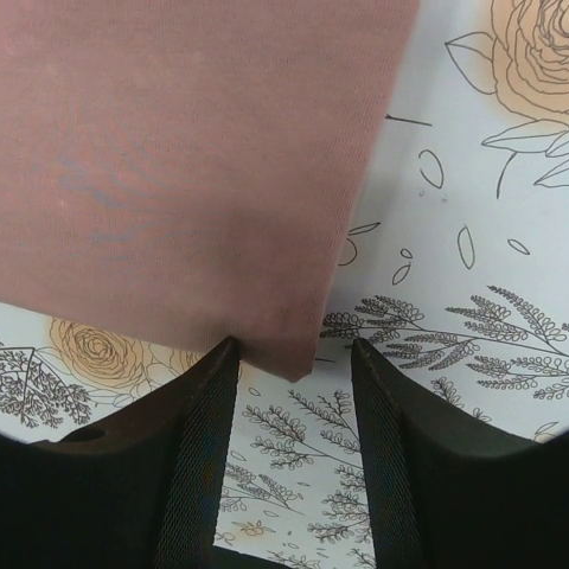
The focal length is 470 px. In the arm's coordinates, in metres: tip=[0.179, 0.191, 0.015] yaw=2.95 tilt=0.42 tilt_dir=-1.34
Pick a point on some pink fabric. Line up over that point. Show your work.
Pink fabric: pixel (140, 166)
Going straight down, the gripper lands at: (295, 344)
Offset right in the picture ≈ -0.043 m
Offset up in the picture ≈ 0.057 m
Picture right, in the arm's axes = (cos(yaw), sin(yaw)) = (cos(2.95), sin(2.95)) = (-0.982, 0.190)
Picture up, in the arm's axes = (-sin(yaw), cos(yaw)) = (-0.190, -0.982)
Move = offset right · picture right + offset up · picture up = -0.043 · (-0.982, 0.190) + 0.057 · (-0.190, -0.982) = (0.031, -0.064) m
Goal = tip + move = (0.179, 0.191) + (0.031, -0.064) = (0.210, 0.127) m
Length of the move = √(0.031² + (-0.064)²) = 0.071 m
Lined up before the move (within 0.02 m)? 0.071 ≥ 0.02, so no
